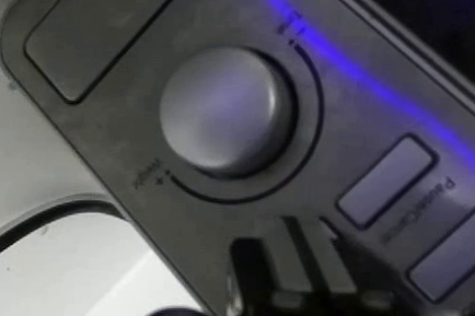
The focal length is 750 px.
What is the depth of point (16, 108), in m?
0.281
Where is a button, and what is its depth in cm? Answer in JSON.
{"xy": [386, 180], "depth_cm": 16.8}
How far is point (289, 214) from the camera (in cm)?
17.6
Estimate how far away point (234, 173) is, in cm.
18.0
